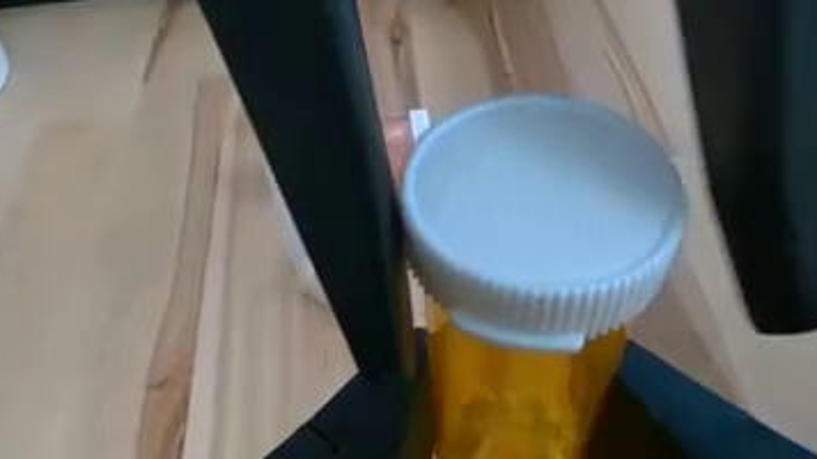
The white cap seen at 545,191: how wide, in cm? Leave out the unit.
2.6
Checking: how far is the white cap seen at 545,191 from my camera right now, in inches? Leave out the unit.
2.9
